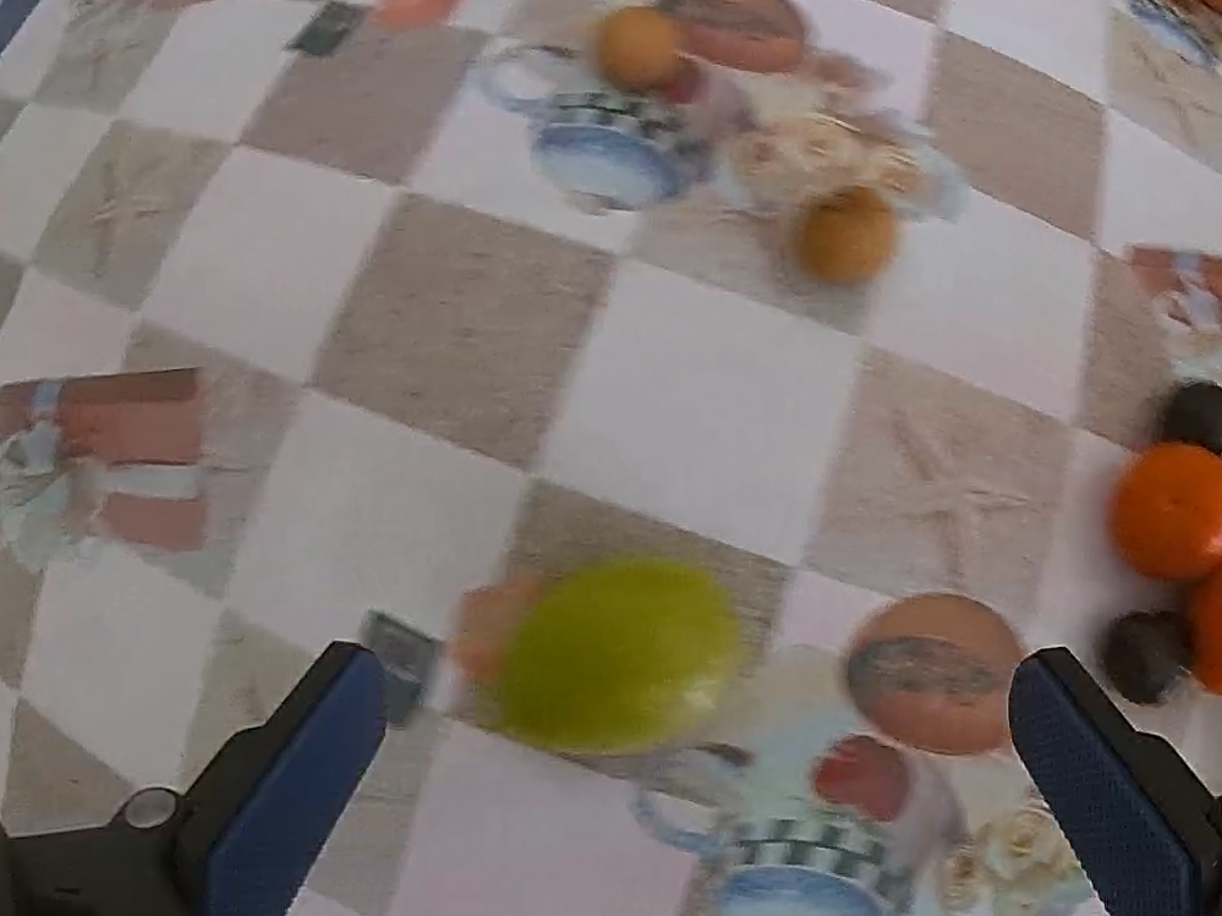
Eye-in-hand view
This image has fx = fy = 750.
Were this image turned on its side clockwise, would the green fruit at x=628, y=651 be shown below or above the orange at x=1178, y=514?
above
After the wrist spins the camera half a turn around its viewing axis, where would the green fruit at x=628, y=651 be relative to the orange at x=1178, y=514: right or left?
right
